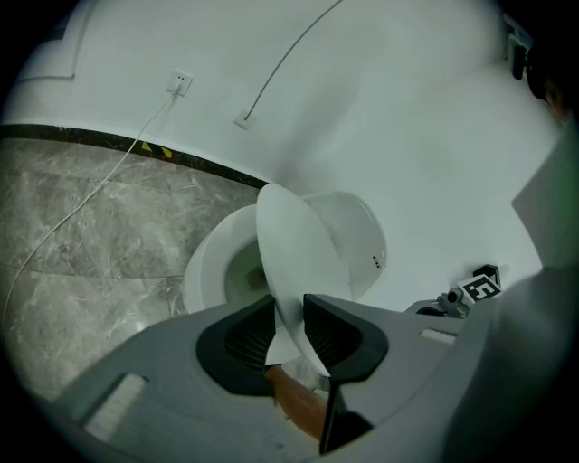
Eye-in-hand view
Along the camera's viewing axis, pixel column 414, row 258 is 56.4cm out.
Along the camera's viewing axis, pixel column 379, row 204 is 70.1cm out.
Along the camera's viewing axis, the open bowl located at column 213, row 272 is 18.6cm out.
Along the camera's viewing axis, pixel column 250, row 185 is 100.5cm out.
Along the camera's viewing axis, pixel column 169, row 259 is 44.0cm out.
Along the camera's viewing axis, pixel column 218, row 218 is 70.0cm out.
